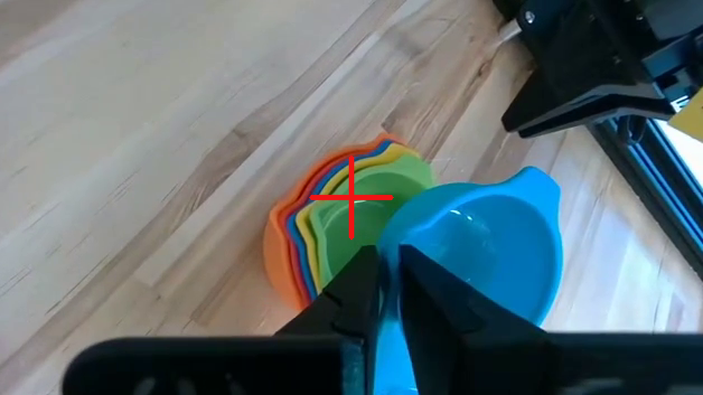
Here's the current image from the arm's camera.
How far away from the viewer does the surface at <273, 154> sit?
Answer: 19.8cm
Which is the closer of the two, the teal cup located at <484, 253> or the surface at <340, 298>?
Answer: the surface at <340, 298>
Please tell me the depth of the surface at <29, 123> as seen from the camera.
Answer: 15.0cm
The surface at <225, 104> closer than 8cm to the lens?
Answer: no
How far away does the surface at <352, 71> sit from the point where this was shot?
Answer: 23.1cm
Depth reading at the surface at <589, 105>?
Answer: 20.0cm
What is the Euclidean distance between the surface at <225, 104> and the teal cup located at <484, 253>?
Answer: 14.6cm
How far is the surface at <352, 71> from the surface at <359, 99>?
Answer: 1.9cm
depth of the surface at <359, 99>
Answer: 23.0cm
